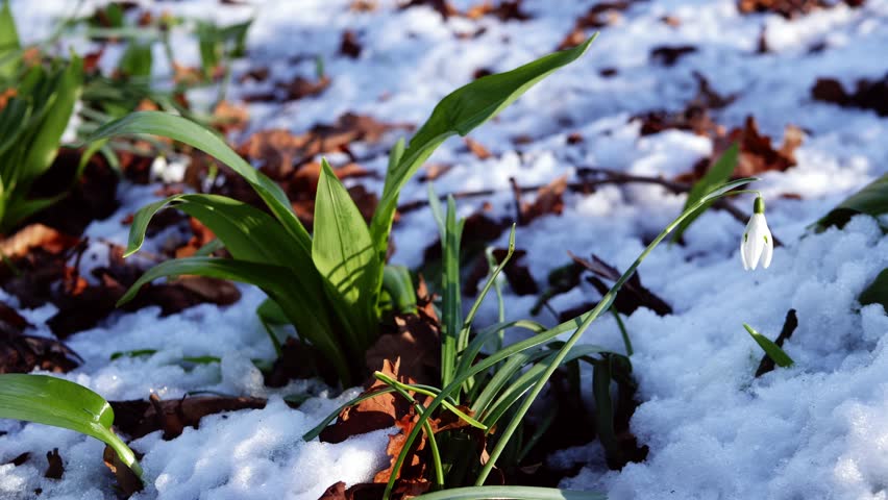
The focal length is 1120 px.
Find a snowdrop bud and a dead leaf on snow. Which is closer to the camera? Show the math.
Snowdrop bud: at (757, 239), depth ≈ 33.6 cm
Dead leaf on snow: at (370, 409), depth ≈ 37.1 cm
Comparison: 33.6 < 37.1
Closer to the camera: snowdrop bud
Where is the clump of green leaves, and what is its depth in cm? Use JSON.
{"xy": [339, 239], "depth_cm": 38.2}
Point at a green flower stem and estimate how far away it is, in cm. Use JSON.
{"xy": [586, 325], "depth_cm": 33.8}
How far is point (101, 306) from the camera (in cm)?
49.9
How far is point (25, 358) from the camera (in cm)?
44.1
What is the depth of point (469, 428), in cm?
36.6
